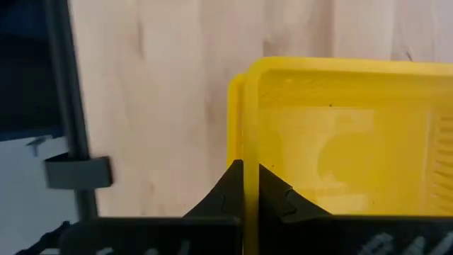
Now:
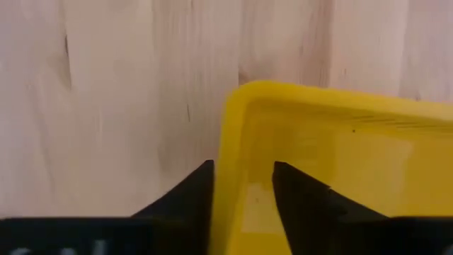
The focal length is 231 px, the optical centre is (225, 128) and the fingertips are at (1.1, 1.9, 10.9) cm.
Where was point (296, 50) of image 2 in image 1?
[306, 23]
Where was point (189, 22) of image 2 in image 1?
[225, 8]
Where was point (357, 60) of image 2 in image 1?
[355, 28]
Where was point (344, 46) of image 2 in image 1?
[344, 18]
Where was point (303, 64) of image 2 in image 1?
[312, 33]
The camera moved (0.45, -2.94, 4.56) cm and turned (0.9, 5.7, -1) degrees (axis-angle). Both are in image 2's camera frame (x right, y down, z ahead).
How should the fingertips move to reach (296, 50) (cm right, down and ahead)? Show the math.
In image 1: (306, 23)
Lens distortion: small
Without the rotation = (306, 23) rotated by (-0.9, -5.7, 1) degrees = (282, 32)
Shift in y = 32 - 50 = -18 px
Pixels from centre = 32 - 128 = -96 px
Depth = (focal length × move down - pixels from centre × move ahead) / shift = (231 × (-2.94) - (-96) × 4.56) / (-18) = (-679.14 - (-437.76)) / (-18) = -241.38 / (-18) = 13.4 cm
Right of the camera = (x - centre x) × depth / focal length = (296 - 225) × 13.4 / 231 = 4.1 cm
Down from the camera = (y - centre y) × depth / focal length = (50 - 128) × 13.4 / 231 = -4.5 cm
From the fingertips = (right, down, depth) - fingertips = (4.1, -4.5, 13.4) - (1.1, 1.9, 10.9) = (3.0, -6.4, 2.5) cm
Between the fingers? no
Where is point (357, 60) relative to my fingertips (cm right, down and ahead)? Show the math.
In image 1: (355, 28)
Lens distortion: small
Without the rotation = (355, 28) rotated by (-0.9, -5.7, 1) degrees = (327, 39)
Shift in x = 327 - 357 = -30 px
Pixels from centre = 327 - 225 = 102 px
Depth = (focal length × move right - pixels from centre × move ahead) / shift = (231 × 0.45 - 102 × 4.56) / (-30) = (103.95 - 465.12) / (-30) = -361.17 / (-30) = 12.0 cm
Right of the camera = (x - centre x) × depth / focal length = (357 - 225) × 12.0 / 231 = 6.9 cm
Down from the camera = (y - centre y) × depth / focal length = (60 - 128) × 12.0 / 231 = -3.5 cm
From the fingertips = (right, down, depth) - fingertips = (6.9, -3.5, 12.0) - (1.1, 1.9, 10.9) = (5.8, -5.4, 1.1) cm
Between the fingers? no
